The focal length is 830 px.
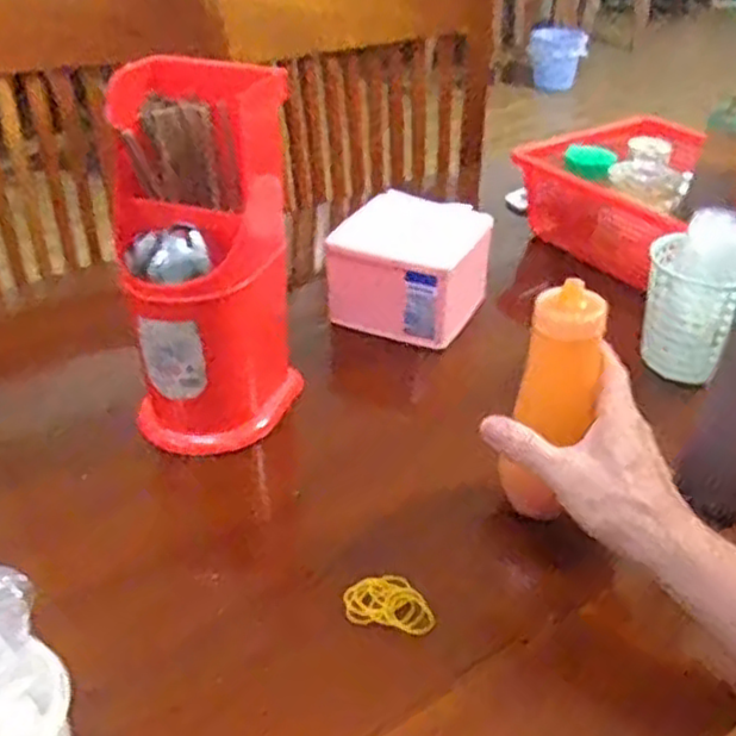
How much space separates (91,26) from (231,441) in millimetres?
526

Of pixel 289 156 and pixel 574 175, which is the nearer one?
pixel 574 175

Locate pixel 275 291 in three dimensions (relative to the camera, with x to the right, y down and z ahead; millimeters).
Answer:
(-74, -62, 667)

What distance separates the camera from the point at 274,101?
60.5 cm

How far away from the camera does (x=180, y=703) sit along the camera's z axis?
96.6cm

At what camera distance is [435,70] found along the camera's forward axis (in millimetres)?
1071

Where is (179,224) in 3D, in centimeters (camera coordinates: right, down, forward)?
(-13.5, -10.3, 59.7)

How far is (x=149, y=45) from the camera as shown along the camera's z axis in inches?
36.34

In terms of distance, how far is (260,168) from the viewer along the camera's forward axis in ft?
2.03

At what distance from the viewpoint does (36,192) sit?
1005 millimetres

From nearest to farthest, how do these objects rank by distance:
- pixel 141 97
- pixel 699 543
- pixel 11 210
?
1. pixel 699 543
2. pixel 141 97
3. pixel 11 210

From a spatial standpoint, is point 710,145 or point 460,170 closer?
point 710,145

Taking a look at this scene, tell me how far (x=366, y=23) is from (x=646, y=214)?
453mm

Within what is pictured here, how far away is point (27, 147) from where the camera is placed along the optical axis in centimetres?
98.1

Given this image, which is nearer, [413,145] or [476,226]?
[476,226]

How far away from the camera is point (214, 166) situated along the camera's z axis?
614mm

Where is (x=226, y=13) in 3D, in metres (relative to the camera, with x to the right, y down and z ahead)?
(-0.155, -0.390, 0.919)

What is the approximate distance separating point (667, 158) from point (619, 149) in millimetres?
60

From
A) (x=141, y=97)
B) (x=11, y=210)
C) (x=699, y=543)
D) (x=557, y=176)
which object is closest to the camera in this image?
(x=699, y=543)

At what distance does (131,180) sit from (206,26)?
0.39 metres

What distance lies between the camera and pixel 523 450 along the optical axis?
51.2cm

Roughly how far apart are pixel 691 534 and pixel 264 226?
37.4cm

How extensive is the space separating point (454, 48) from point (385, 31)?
91 mm
